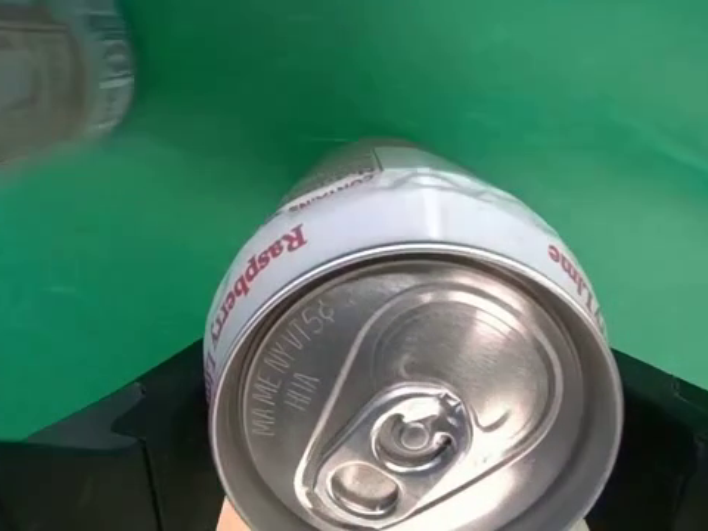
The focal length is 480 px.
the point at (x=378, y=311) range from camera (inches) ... 3
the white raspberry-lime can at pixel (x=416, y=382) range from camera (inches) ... 3
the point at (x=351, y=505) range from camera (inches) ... 3
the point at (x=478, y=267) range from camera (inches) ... 3
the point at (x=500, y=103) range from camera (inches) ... 7
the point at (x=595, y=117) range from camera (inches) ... 7
